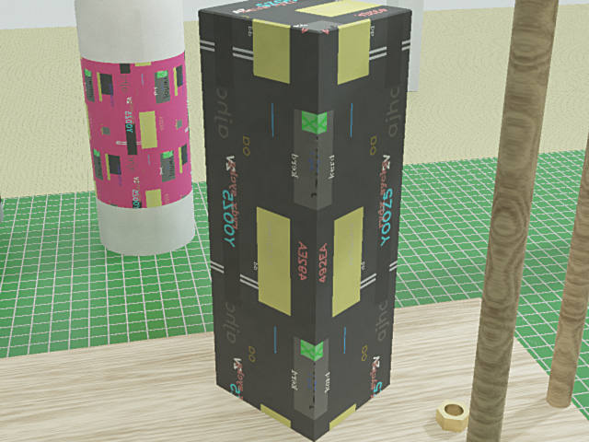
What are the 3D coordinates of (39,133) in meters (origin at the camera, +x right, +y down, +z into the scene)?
(-0.908, -0.309, 2.896)

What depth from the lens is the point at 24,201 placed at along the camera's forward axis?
0.723 metres

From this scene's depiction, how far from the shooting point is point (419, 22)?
10.705 ft

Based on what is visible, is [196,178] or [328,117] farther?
[196,178]

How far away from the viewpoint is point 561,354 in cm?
44.2

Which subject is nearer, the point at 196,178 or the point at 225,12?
the point at 225,12

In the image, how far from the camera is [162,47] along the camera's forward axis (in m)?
0.570

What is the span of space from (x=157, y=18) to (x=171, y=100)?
0.060 m

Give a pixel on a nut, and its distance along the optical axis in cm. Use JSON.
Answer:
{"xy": [452, 415], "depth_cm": 44.8}

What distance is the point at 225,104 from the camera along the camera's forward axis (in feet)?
1.282

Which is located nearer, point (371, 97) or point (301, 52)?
point (301, 52)

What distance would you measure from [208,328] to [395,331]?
0.399 ft

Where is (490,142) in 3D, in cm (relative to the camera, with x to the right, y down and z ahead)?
(67.6, -27.2, 281.5)

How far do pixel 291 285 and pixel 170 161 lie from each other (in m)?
0.237

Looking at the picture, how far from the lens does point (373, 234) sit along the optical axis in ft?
1.356

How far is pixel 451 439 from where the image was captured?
0.431m

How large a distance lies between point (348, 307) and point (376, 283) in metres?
0.024

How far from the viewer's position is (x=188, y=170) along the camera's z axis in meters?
0.628
